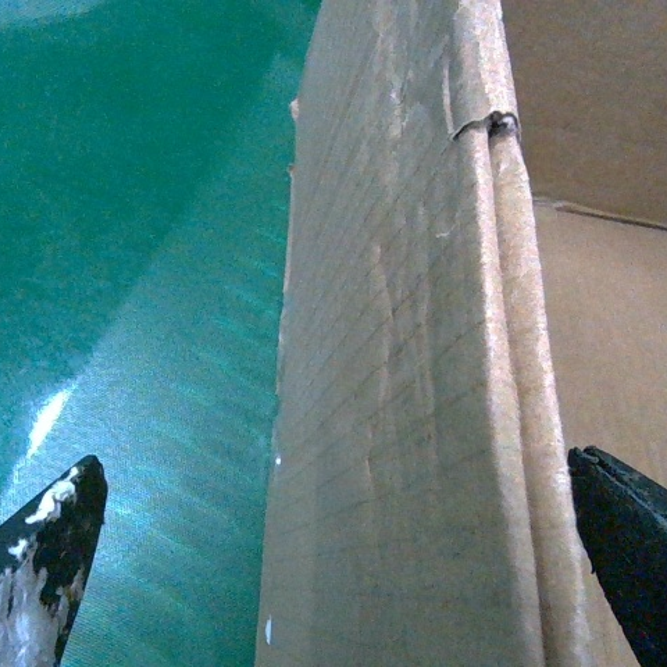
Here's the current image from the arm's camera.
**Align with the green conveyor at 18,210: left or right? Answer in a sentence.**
From the hand's current position, the green conveyor at 18,210 is to the left.

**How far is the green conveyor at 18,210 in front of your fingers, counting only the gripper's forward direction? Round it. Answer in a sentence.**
Along the tool axis, the green conveyor at 18,210 sits beyond the tool tip by 8 inches.

